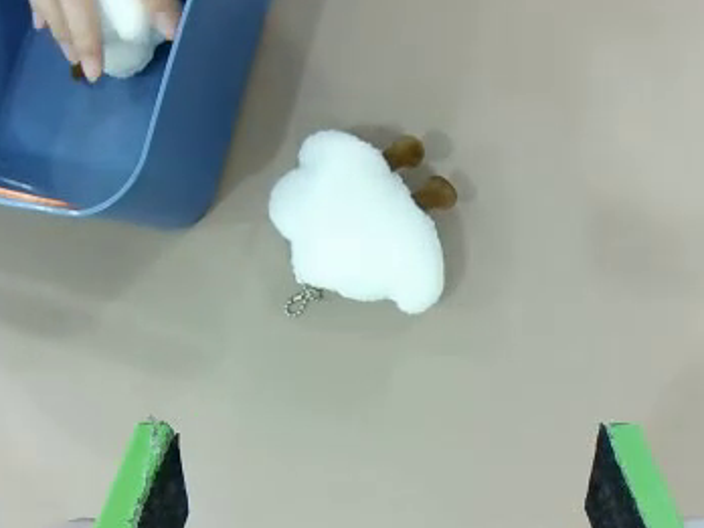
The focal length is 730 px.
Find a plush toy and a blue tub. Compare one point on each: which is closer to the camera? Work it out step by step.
Plush toy: at (357, 229), depth: about 36.3 cm
Blue tub: at (3, 128), depth: about 47.1 cm
Depths: 36.3 < 47.1
Closer to the camera: plush toy
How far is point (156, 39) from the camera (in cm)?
41.8
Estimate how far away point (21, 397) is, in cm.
45.0
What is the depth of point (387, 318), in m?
0.40
